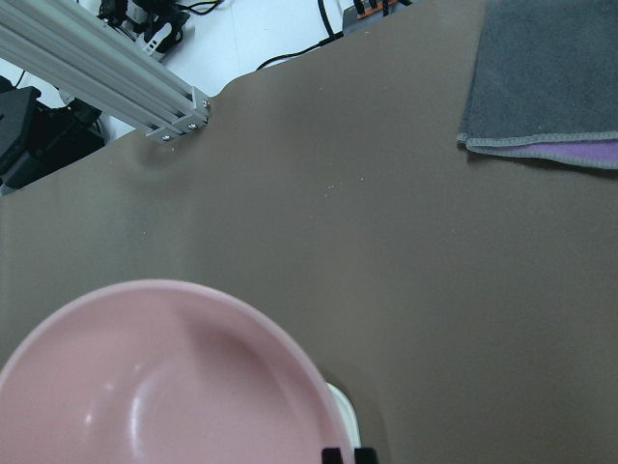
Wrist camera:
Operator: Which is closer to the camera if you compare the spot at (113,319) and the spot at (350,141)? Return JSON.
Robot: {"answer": "spot at (113,319)"}
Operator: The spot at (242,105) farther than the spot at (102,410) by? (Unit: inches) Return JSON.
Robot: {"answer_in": 9.8}
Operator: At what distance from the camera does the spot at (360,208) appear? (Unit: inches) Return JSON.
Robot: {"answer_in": 14.3}
